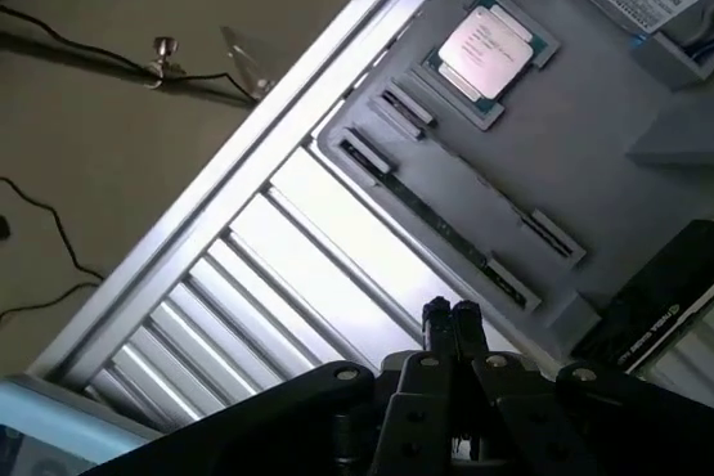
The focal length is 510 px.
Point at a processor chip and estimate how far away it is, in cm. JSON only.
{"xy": [486, 52], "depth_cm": 27.9}
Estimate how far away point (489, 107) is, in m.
0.282
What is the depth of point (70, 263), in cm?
125.6
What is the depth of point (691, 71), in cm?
24.8
